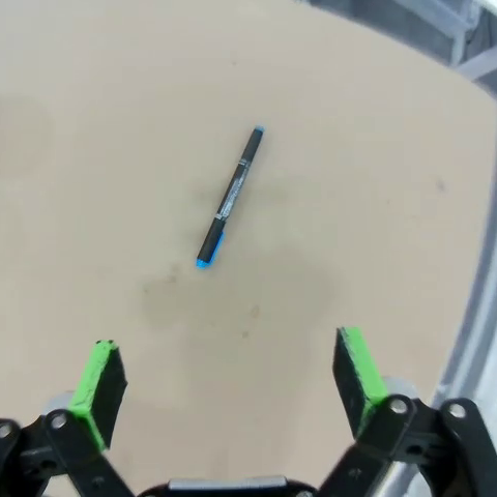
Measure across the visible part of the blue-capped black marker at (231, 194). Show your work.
Real size ≈ 13.2 cm
Endpoints: (202, 267), (259, 126)
Apparent size = √((259 − 202)² + (267 − 126)²) = 152 px
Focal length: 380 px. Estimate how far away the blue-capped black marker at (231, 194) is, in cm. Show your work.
Depth = focal length × real size / apparent size = 380 × 13.2 / 152 = 33.0 cm
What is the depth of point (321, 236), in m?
0.330
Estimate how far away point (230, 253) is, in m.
0.327
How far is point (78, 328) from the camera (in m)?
0.325
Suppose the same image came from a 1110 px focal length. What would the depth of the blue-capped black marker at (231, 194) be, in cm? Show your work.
Depth = focal length × real size / apparent size = 1110 × 13.2 / 152 = 96.4 cm
